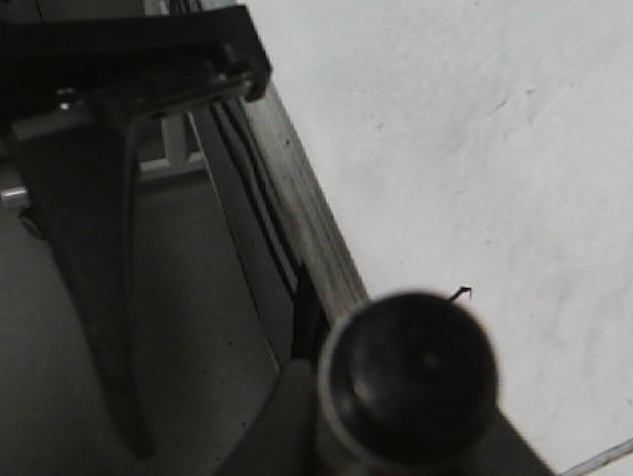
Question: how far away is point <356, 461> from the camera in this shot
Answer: roughly 7.0cm

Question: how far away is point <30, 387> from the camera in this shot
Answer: roughly 119.3cm

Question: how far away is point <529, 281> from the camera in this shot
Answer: roughly 24.8cm

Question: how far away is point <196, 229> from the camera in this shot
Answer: roughly 136.3cm

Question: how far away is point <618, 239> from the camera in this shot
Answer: roughly 23.1cm

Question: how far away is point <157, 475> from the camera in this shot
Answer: roughly 111.9cm

